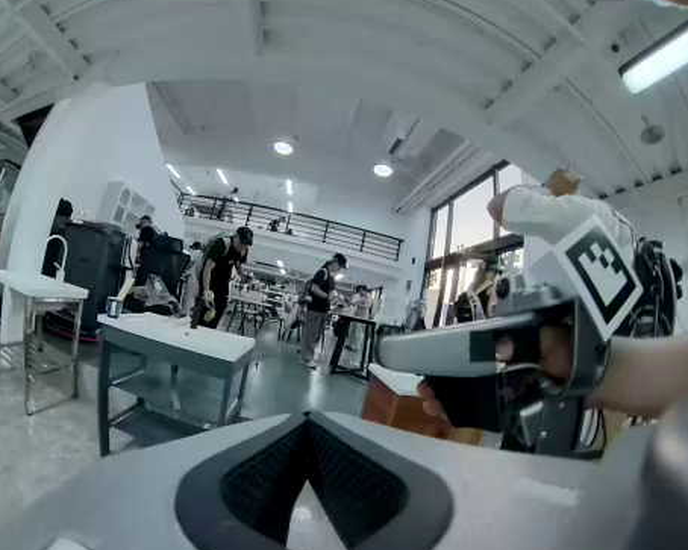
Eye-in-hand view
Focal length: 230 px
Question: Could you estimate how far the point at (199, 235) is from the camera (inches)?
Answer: 245.1 inches.

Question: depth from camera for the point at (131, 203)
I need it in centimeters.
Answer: 256.4 centimeters.

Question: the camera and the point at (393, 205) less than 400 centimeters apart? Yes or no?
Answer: No.

